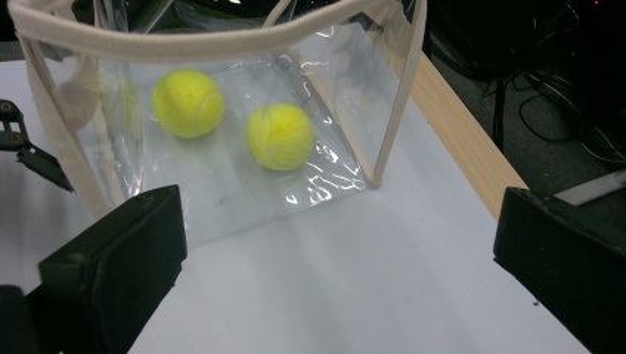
**If I'm looking through this camera, how far away is the balls at (188, 103)? Reply in plain English.**
The image puts the balls at (188, 103) at a depth of 30.0 cm.

**What depth does the camera see the bag at (222, 183) at? Reply in plain English.**
The bag at (222, 183) sits 32.1 cm from the camera.

**If I'm looking through this camera, how far away is the spot at (298, 27)? Reply in plain English.**
Looking through the camera, the spot at (298, 27) is about 13.6 cm away.

**Which lies at a shorter distance from the camera: the spot at (414, 257) or the spot at (143, 43)? Reply in plain English.**
Between the spot at (414, 257) and the spot at (143, 43), the one more in the foreground is the spot at (143, 43).

**How much distance separates the camera from the spot at (127, 311)? Reply in plain English.**
The spot at (127, 311) lies at roughly 6.2 cm from the camera.

